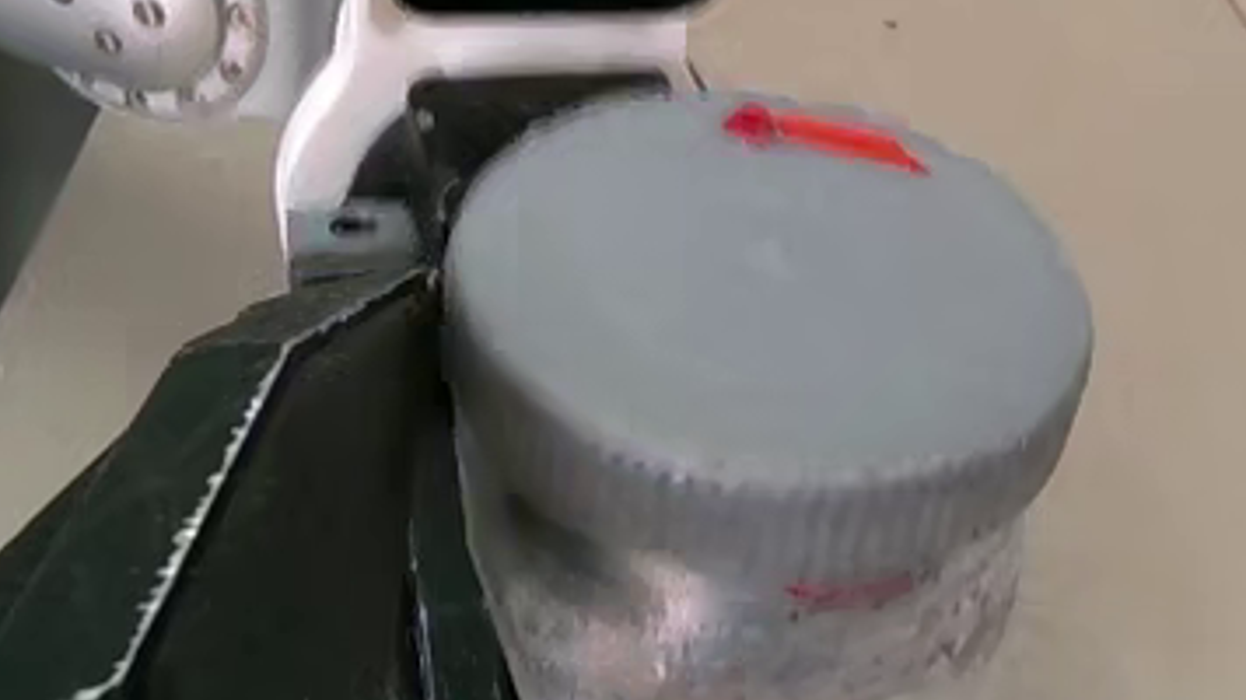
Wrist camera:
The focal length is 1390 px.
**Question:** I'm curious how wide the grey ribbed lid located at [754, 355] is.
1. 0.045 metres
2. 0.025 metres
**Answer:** 1

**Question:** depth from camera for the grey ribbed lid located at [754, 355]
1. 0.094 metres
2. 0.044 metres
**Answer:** 1

